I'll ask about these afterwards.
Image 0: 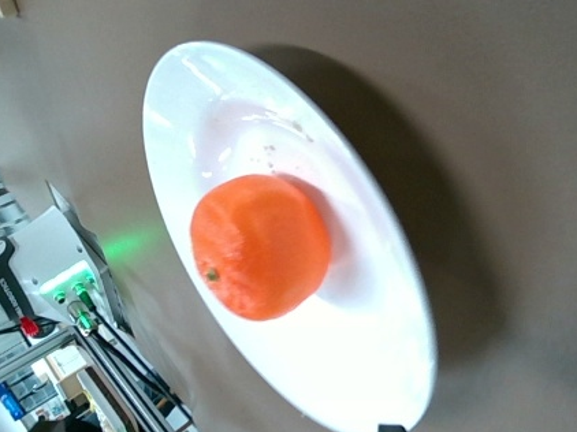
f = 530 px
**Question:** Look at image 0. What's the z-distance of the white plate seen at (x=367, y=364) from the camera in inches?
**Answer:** 10.1

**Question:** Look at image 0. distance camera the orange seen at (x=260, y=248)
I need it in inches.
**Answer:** 9.4

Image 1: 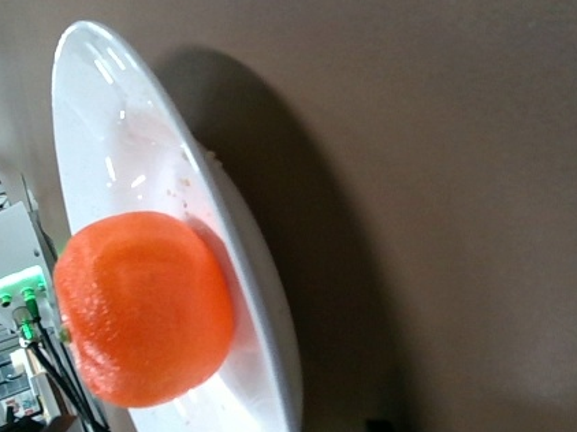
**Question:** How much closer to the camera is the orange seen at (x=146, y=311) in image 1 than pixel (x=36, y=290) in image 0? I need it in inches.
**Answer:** 22.2

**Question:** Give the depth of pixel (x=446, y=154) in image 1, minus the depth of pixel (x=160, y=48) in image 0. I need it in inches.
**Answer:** -9.0

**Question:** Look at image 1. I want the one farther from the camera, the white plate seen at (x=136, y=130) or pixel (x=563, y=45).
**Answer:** white plate seen at (x=136, y=130)

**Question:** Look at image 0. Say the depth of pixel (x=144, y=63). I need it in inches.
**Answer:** 14.1

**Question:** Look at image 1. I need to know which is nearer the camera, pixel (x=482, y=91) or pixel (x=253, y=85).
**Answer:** pixel (x=482, y=91)

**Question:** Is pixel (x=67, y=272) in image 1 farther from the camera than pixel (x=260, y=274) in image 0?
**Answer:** nope

